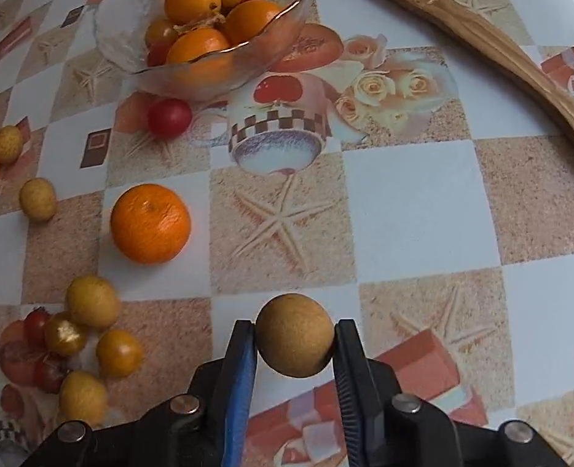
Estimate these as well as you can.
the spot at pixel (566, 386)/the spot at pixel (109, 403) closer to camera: spot at pixel (566, 386)
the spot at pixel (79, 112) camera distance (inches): 9
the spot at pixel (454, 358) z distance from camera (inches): 6
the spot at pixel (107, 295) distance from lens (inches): 6
